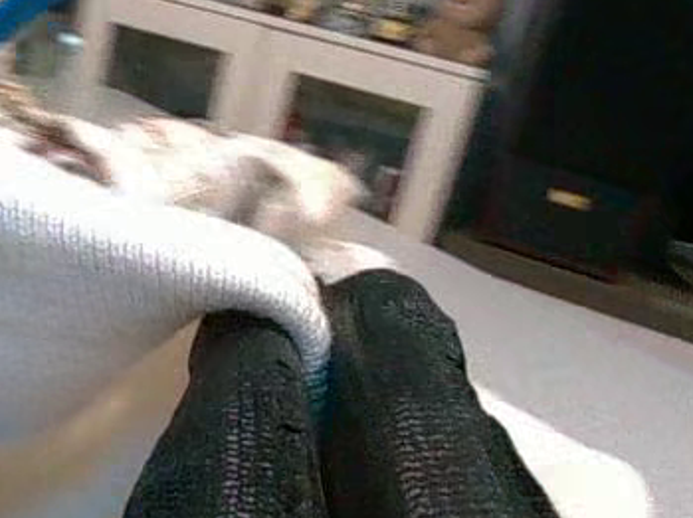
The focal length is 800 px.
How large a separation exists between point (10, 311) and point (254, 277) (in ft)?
0.092

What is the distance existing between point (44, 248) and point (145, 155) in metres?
0.387

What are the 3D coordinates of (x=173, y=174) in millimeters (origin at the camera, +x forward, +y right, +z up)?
(443, -99, 48)

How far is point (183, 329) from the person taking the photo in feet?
0.278

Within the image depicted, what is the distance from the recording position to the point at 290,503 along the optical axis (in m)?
0.061

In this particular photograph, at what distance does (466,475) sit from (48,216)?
0.045 meters

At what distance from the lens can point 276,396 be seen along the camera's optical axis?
0.070m

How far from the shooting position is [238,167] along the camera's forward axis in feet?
1.513

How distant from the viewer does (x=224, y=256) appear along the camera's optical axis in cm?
8.0

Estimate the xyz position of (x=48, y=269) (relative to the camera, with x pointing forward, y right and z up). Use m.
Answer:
(0.078, -0.030, -0.001)

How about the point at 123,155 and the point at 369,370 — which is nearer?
the point at 369,370

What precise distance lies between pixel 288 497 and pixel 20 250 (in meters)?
0.037

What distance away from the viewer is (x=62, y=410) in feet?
0.316

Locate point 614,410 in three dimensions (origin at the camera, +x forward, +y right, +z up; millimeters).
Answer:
(528, 166, -95)

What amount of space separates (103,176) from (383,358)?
39.1 cm

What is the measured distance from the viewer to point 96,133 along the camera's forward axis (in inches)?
18.94

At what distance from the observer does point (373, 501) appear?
0.064 m

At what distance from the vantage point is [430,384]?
0.239 feet

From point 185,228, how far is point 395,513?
1.42 inches

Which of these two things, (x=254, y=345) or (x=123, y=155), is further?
(x=123, y=155)
